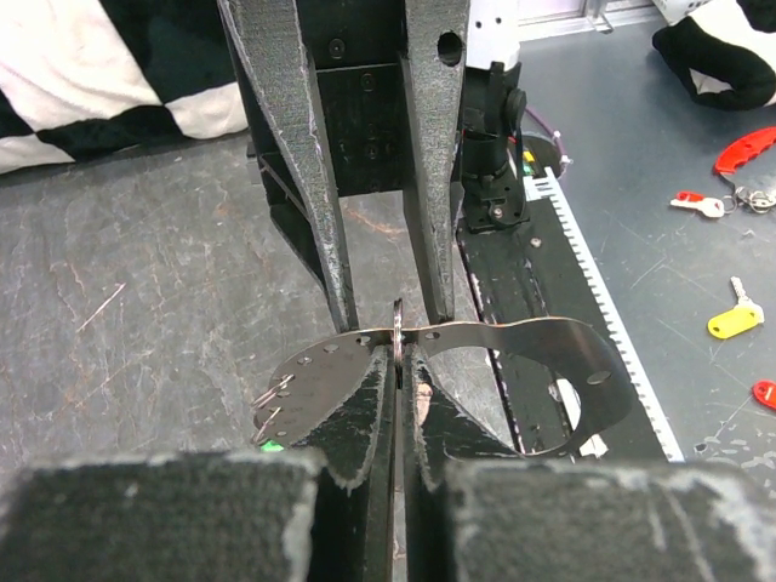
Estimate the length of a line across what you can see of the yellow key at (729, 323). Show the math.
True size: about 5.1 cm
Edges: (711, 332), (759, 310)
Size in the image = sqrt((759 - 711)^2 + (332 - 310)^2) = 53 px
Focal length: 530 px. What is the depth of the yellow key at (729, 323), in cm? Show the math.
Distance = focal length * true size / size in the image = 530 * 5.1 / 53 = 51.0 cm
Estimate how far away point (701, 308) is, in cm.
50.1
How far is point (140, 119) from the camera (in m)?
0.63
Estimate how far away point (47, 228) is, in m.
0.63
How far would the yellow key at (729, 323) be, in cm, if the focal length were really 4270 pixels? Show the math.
Distance = focal length * true size / size in the image = 4270 * 5.1 / 53 = 410.9 cm
